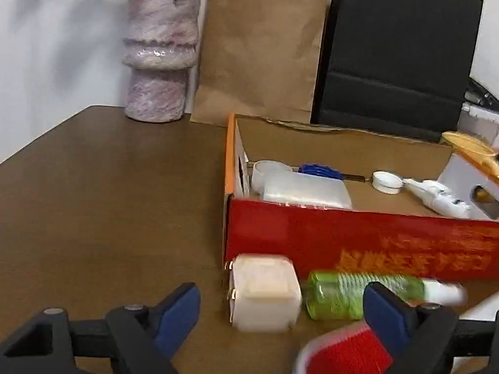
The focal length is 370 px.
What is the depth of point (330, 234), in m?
0.276
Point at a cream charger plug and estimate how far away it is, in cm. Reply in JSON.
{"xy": [265, 293], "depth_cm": 22.8}
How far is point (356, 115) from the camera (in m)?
0.600
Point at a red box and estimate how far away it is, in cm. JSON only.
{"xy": [383, 241], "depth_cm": 28.4}
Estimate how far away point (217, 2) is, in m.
0.577
